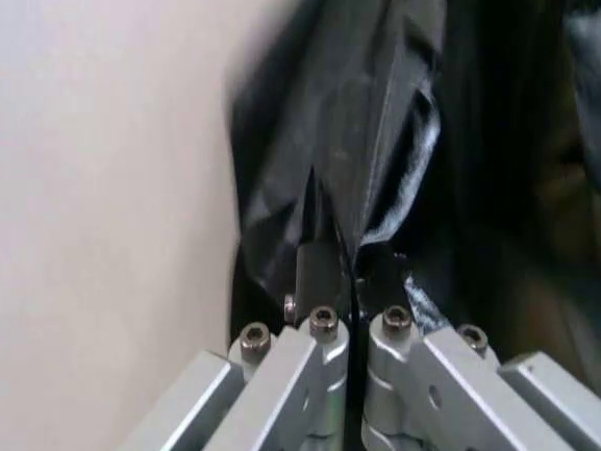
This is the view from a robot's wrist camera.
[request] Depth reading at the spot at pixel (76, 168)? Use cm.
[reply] 25.5 centimetres
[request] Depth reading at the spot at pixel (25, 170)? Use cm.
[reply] 24.8 centimetres
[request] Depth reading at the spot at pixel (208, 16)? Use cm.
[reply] 24.3 centimetres
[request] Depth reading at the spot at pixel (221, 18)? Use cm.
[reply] 24.6 centimetres
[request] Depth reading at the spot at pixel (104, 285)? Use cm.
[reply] 29.4 centimetres
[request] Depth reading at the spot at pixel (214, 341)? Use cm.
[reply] 34.4 centimetres
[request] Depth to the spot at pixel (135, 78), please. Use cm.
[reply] 24.5 centimetres
